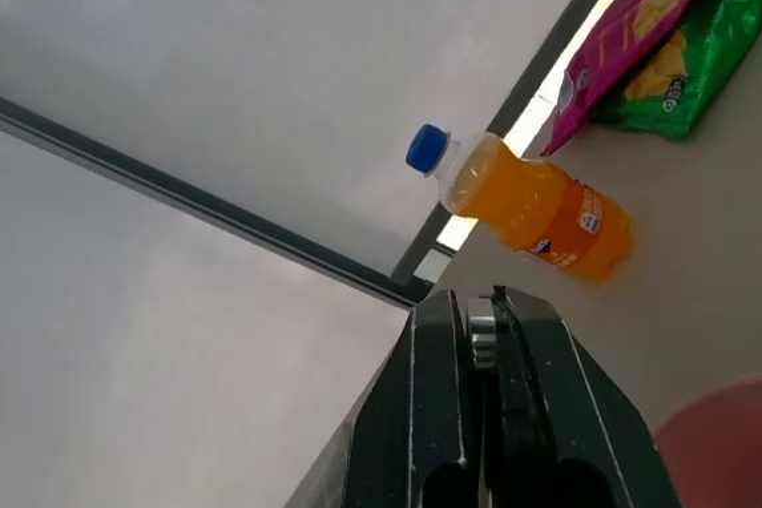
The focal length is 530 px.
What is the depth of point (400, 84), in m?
0.670
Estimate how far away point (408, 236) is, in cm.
78.4
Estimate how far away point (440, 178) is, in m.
0.333
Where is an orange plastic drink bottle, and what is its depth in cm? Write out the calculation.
Position in the image: (545, 216)
Endpoints: (410, 145), (628, 254)
Apparent size = √((628 − 410)² + (254 − 145)²) = 244 px
True size ≈ 16.1 cm
Depth = focal length × true size ÷ apparent size = 530 × 16.1 ÷ 244 = 35.0 cm
